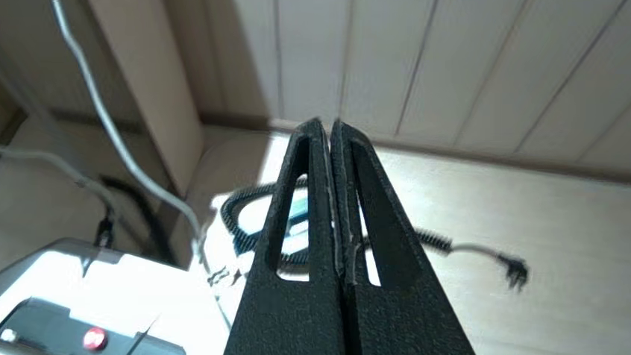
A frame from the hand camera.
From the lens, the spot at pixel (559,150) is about 869 millimetres away.
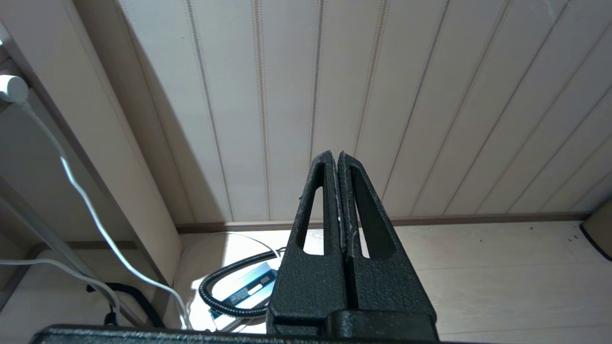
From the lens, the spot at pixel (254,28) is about 584 millimetres away.
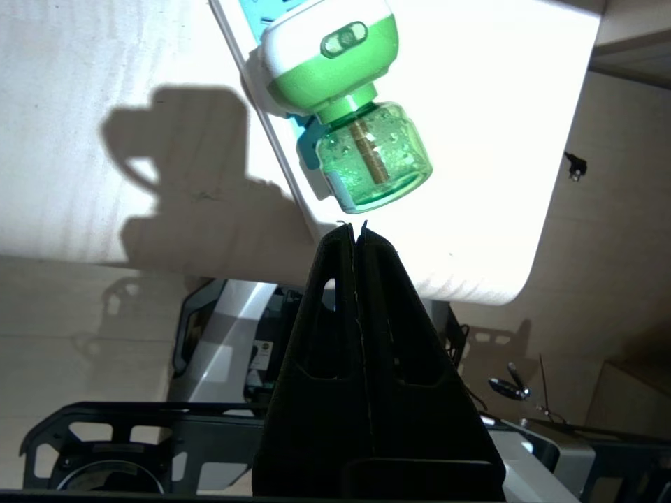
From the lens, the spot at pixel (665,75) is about 1046 millimetres away.
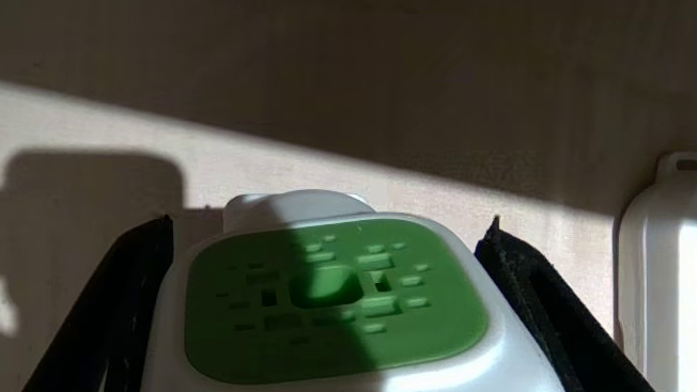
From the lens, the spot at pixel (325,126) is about 220 millimetres away.
